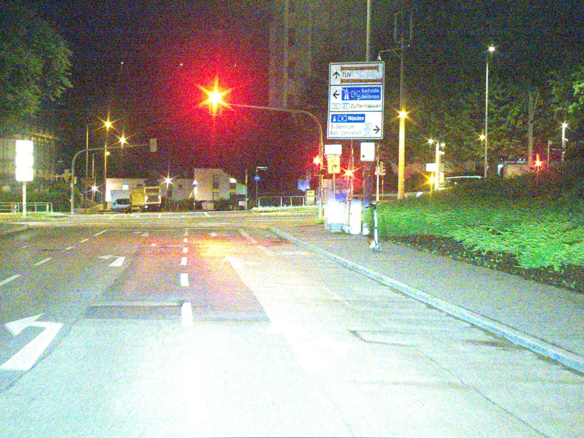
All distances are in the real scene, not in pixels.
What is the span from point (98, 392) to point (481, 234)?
20855mm

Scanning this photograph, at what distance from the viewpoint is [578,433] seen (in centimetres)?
829

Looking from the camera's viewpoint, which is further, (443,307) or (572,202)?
(572,202)

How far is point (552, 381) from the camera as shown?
10.7 m

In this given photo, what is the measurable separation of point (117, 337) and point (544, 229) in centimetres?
1307

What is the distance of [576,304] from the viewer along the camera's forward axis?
17021 millimetres

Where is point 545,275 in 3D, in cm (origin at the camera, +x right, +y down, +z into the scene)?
(437, 97, 2164)

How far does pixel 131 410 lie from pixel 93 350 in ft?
10.4

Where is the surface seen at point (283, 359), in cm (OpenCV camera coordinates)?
(-7, 128, 1143)

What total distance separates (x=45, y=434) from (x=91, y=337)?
494cm

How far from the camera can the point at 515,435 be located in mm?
8094

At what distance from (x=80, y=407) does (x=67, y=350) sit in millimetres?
3157

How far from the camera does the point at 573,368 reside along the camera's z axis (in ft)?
38.7

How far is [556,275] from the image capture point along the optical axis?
69.8 ft

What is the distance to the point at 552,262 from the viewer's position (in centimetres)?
2228

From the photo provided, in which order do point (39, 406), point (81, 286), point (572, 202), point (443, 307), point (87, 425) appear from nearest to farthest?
point (87, 425) → point (39, 406) → point (443, 307) → point (81, 286) → point (572, 202)

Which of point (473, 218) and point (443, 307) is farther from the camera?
point (473, 218)

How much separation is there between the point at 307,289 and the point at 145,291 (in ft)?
8.49

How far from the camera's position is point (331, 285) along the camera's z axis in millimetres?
20658

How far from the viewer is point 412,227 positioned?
122ft

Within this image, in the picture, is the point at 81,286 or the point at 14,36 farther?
the point at 14,36

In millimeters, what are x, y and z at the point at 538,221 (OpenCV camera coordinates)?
(5012, 59, 25435)

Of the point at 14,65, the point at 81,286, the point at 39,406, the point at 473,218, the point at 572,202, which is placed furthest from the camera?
the point at 14,65
